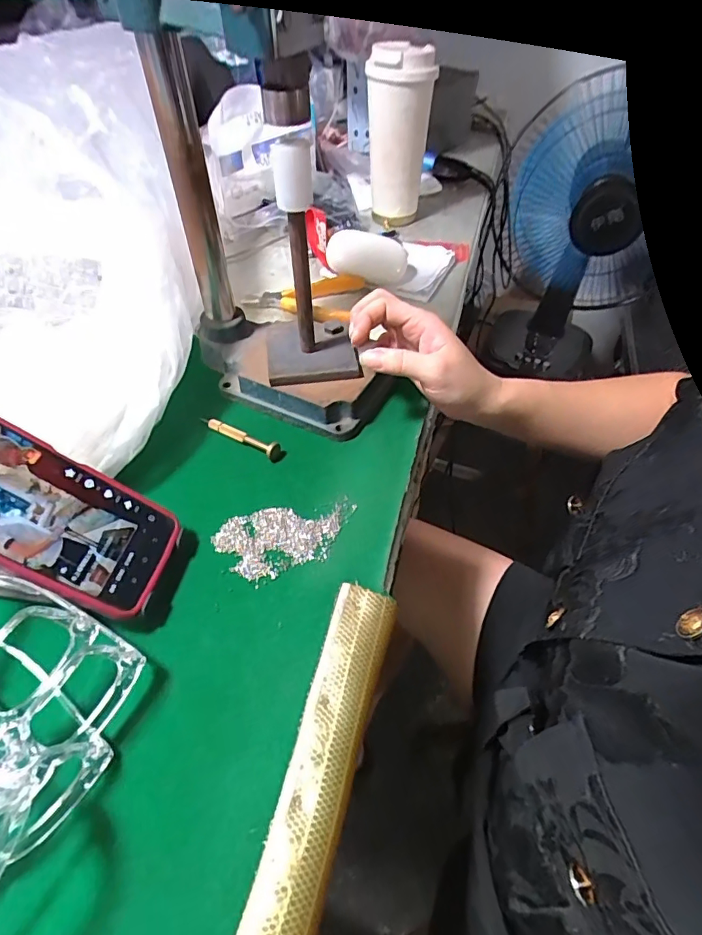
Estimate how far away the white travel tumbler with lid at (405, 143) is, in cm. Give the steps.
Edges: (401, 41), (401, 225)
Real size across the line of sight: about 25.5 cm
Size in pixels = 225 - 41 = 184 px
Focal length: about 500 px
Distance from the camera = focal length * real size / size in pixels = 500 * 25.5 / 184 = 69.3 cm
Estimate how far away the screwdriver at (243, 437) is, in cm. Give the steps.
Edges: (205, 419), (281, 459)
Real size across the line of sight: about 7.6 cm
Size in pixels = sqrt((281 - 205)^2 + (459 - 419)^2) = 86 px
Distance from the camera = focal length * real size / size in pixels = 500 * 7.6 / 86 = 44.2 cm
